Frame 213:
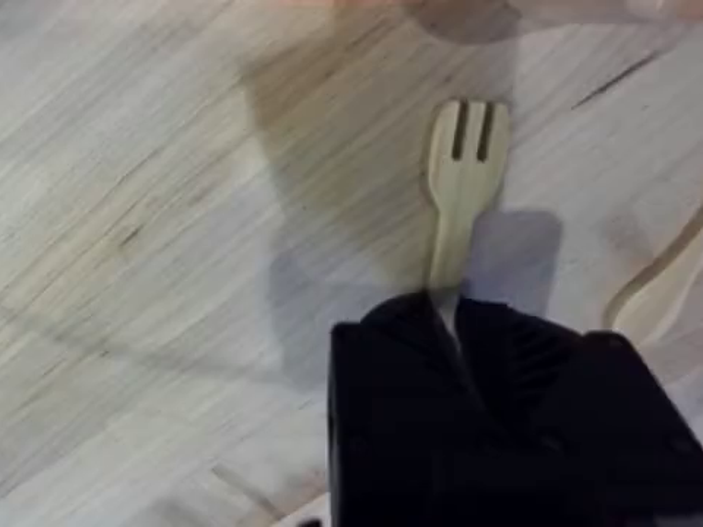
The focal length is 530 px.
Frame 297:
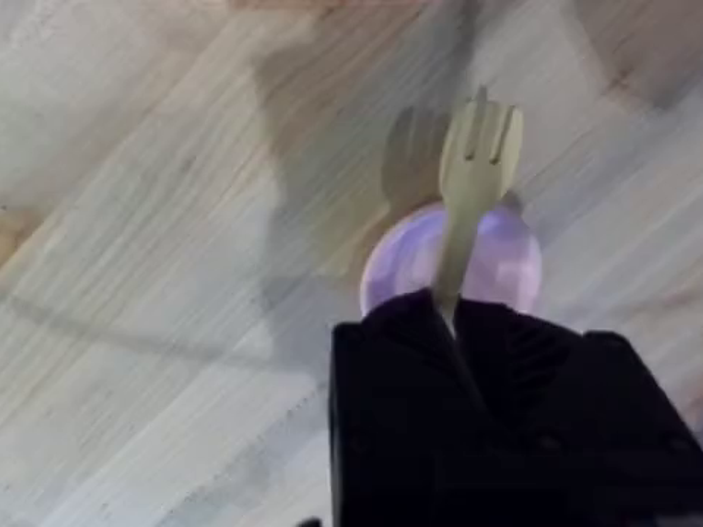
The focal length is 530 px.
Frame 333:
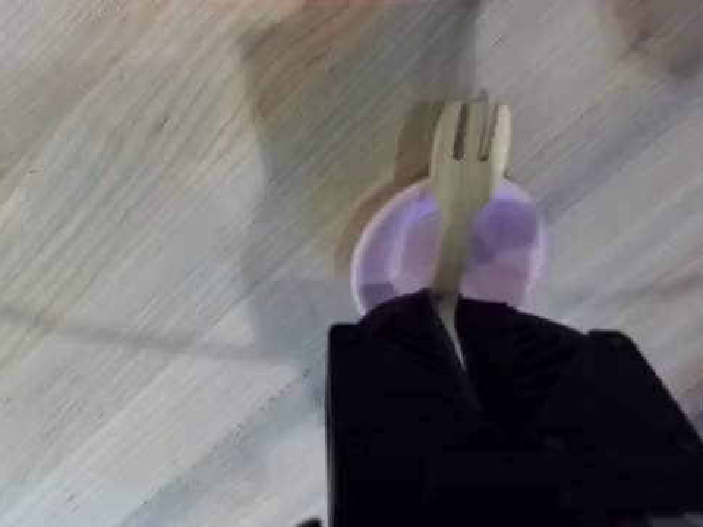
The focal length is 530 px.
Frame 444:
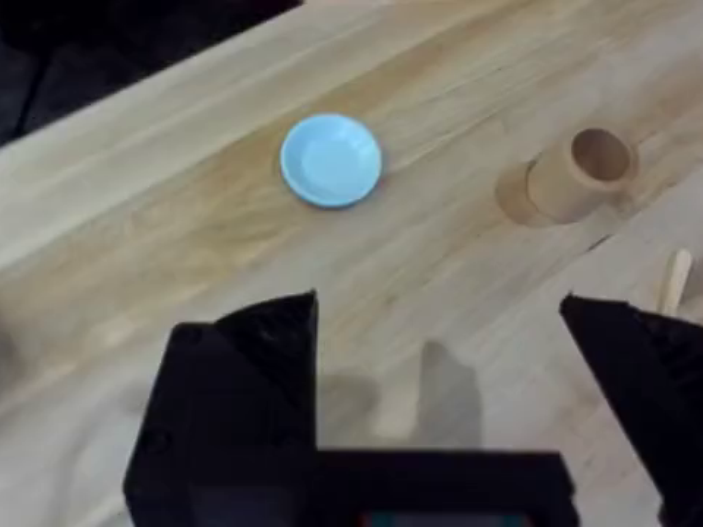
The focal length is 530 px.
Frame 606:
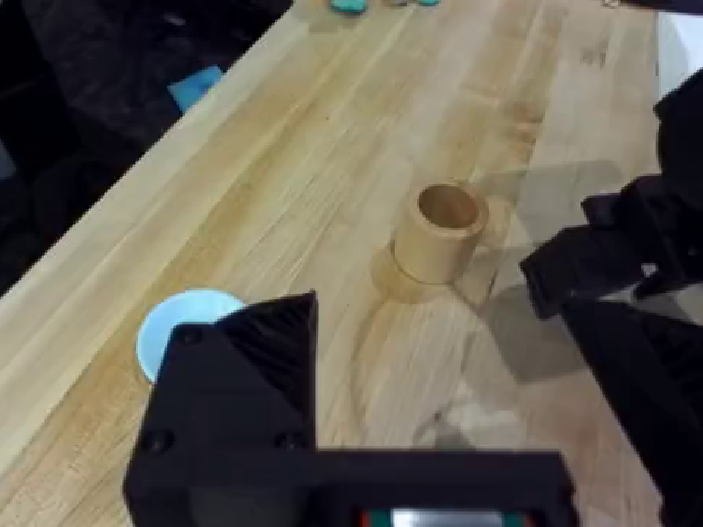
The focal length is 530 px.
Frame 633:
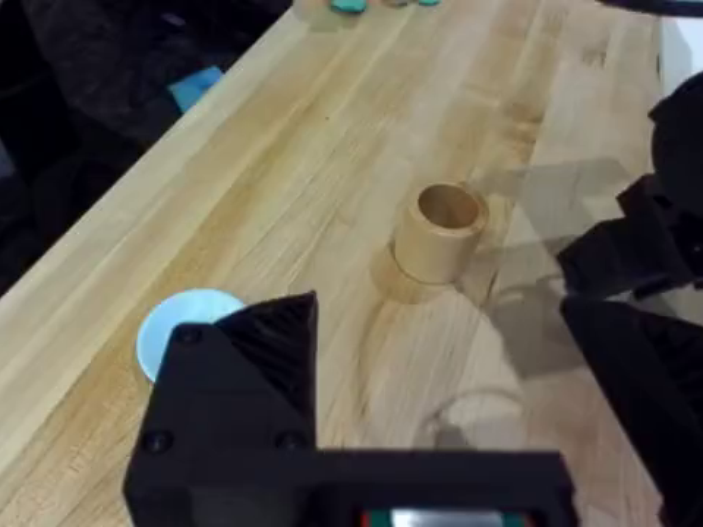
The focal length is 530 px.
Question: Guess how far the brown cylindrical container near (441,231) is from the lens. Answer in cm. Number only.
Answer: 37.1

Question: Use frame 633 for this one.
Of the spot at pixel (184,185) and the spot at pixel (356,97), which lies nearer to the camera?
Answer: spot at pixel (184,185)

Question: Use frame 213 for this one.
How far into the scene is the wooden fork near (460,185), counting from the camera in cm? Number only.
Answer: 19.9

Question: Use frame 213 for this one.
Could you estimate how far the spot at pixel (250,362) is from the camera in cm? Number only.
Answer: 21.3

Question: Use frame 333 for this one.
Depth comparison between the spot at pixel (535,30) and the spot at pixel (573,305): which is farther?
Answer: spot at pixel (573,305)

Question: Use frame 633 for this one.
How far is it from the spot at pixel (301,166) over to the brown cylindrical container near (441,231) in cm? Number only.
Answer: 16.5

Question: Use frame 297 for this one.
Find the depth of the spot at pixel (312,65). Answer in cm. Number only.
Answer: 19.4

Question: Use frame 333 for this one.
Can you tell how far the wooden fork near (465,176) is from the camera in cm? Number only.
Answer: 19.5

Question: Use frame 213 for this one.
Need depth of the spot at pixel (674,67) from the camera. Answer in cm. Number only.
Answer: 18.5

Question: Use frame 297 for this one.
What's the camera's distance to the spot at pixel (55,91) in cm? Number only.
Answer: 18.1

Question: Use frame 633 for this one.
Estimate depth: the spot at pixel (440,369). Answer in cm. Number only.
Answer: 37.1

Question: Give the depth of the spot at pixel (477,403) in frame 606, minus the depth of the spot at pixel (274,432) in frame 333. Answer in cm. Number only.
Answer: 10.9

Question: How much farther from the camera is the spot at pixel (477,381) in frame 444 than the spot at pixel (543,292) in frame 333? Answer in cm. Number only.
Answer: 14.7

